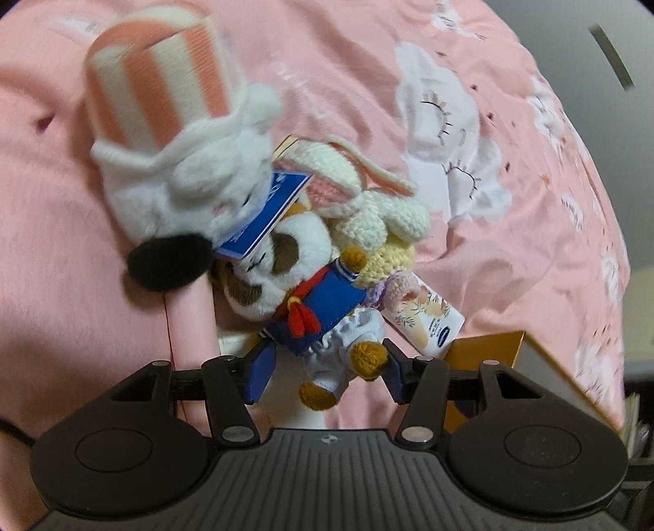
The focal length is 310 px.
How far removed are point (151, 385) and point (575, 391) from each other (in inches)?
13.74

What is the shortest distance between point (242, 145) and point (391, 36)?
269mm

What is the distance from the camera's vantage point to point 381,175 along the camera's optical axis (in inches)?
7.55

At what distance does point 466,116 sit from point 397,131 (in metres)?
0.123

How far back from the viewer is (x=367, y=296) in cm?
18.3

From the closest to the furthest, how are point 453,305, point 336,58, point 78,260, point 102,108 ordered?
point 102,108, point 78,260, point 336,58, point 453,305

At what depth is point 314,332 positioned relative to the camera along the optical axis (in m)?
0.134

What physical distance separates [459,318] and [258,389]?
0.236 m

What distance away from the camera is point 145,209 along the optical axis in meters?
0.095

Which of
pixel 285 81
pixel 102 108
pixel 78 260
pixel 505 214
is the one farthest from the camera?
pixel 505 214

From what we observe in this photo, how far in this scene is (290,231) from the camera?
0.477ft

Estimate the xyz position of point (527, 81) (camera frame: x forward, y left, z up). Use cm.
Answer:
(48.5, -45.4, 44.0)

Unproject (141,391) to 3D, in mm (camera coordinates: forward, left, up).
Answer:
(78, 59, -37)

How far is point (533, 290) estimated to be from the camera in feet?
1.098

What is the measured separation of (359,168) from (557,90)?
6.878 ft

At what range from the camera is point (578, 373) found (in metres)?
0.403

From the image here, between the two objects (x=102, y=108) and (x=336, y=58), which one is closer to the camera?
(x=102, y=108)

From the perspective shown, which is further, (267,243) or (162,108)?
(267,243)

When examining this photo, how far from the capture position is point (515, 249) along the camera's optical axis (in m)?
0.319

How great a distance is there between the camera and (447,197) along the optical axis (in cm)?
32.4

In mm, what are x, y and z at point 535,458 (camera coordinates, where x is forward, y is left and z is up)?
(44, -43, -39)

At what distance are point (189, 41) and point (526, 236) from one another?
1.297 feet

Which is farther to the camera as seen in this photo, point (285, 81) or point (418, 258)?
point (418, 258)
